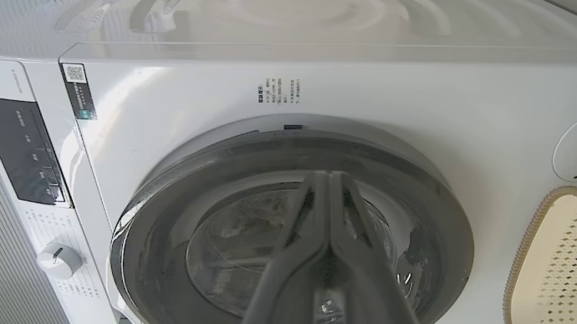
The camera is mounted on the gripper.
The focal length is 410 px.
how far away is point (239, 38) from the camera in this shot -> 44.7 centimetres
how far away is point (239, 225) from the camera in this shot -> 53.1 centimetres
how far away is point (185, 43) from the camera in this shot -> 43.5 centimetres
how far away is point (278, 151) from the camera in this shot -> 41.2 centimetres
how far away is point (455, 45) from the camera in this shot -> 42.8 centimetres
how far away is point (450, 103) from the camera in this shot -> 42.2 centimetres
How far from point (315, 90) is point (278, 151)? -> 7.3 centimetres
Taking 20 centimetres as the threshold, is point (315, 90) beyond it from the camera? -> Yes
